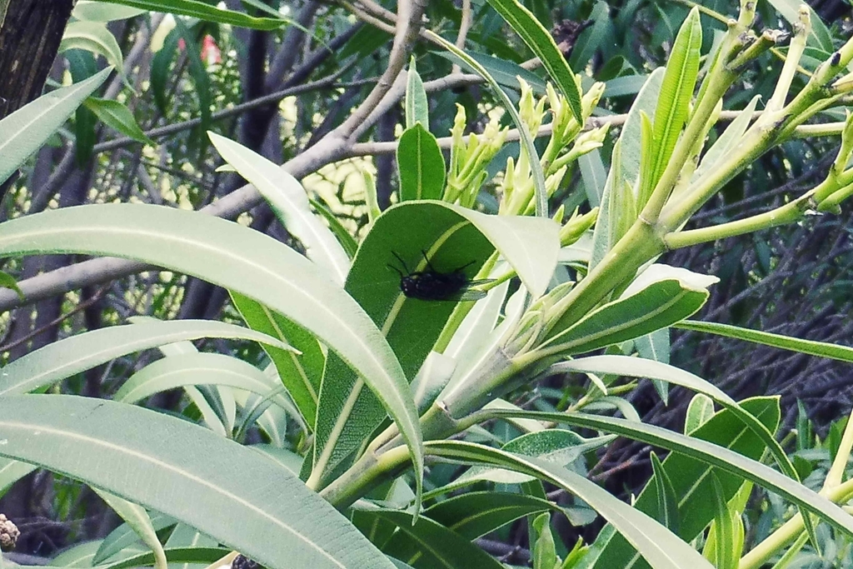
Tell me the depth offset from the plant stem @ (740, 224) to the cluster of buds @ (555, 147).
Roughly 3.5 centimetres farther from the camera.
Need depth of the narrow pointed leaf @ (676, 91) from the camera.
About 19.0 centimetres.
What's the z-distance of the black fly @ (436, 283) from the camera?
It's about 19.9 centimetres away.
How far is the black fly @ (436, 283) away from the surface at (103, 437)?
Just about 6.4 centimetres.
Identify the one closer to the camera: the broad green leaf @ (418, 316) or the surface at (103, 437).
The surface at (103, 437) is closest.
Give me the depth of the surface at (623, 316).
It's 18.7 centimetres away.
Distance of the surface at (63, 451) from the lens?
Looks like 15.9 centimetres.
